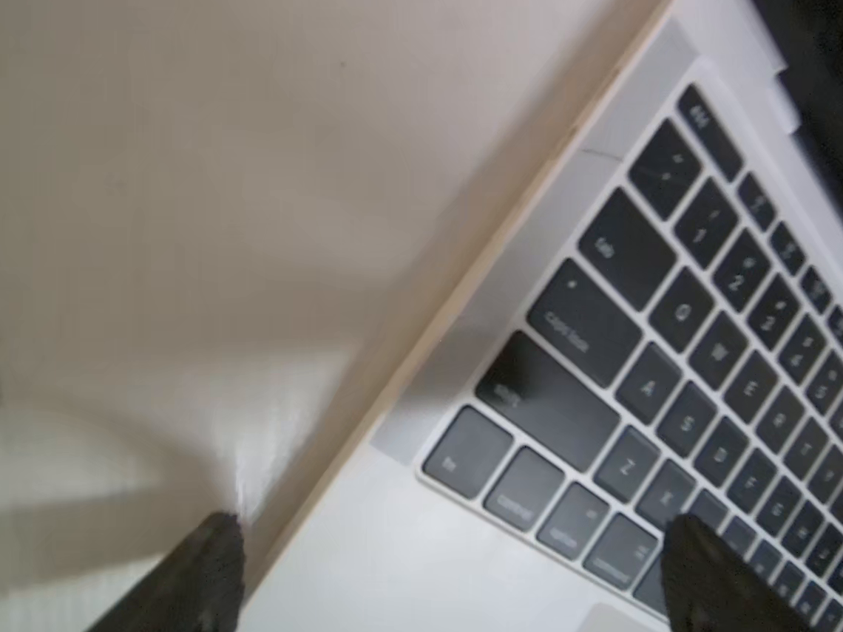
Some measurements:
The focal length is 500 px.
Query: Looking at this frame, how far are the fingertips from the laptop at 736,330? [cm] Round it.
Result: Roughly 9 cm
